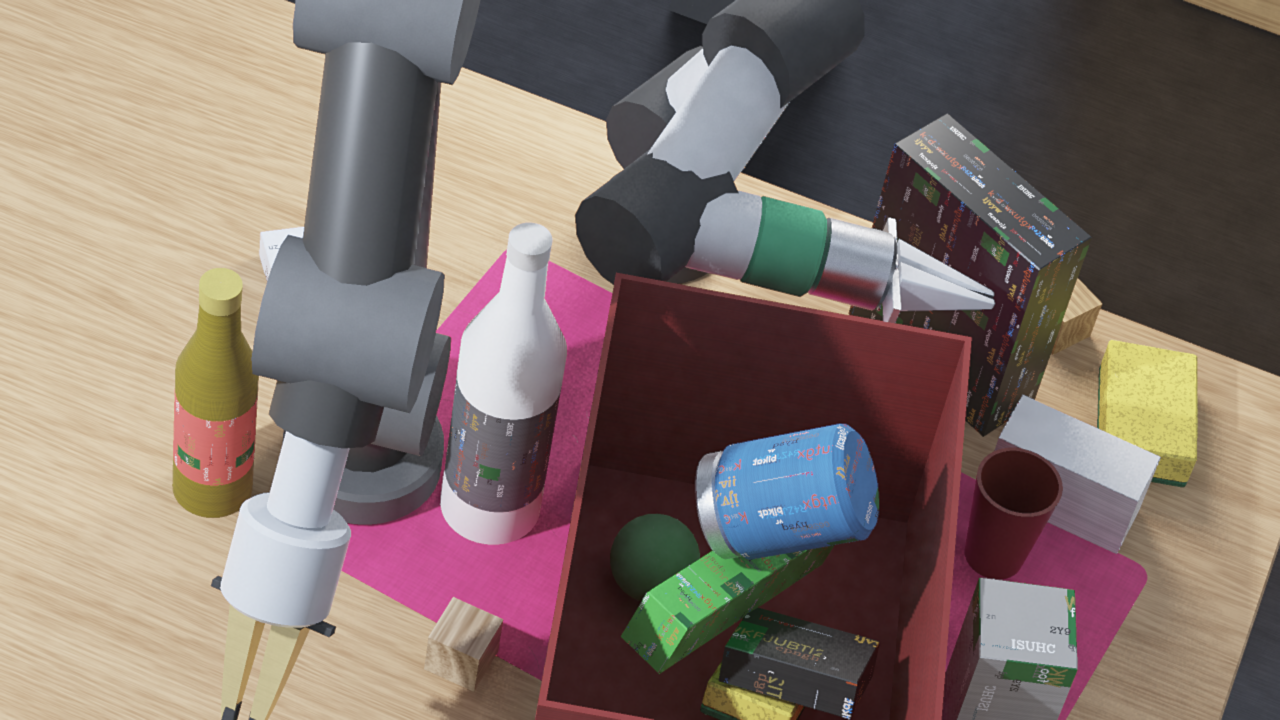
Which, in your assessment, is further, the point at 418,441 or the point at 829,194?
the point at 829,194

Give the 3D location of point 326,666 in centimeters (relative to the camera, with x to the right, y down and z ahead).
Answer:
(-22.7, 22.2, 230.0)

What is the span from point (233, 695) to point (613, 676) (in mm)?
336

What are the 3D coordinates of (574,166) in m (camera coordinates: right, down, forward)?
(-0.055, -0.162, 2.653)

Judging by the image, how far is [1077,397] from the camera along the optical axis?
2.56 meters

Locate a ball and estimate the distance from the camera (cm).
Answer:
(651, 553), 232.1 cm

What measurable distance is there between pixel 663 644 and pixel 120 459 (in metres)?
0.48

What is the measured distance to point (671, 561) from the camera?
232.2 cm

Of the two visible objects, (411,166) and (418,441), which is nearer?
(411,166)

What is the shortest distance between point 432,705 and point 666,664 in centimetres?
20.6

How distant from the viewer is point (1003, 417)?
2.52 m

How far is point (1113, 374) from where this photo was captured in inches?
99.64

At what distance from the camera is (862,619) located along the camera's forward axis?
7.820 feet

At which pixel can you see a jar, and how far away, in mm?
(787,493), 2149 mm

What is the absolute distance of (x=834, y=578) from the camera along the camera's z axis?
2.40 meters

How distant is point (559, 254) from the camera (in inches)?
101.86

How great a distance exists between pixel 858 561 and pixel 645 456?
18.1 centimetres

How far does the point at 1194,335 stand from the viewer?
12.324 ft

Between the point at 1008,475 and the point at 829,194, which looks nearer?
the point at 1008,475
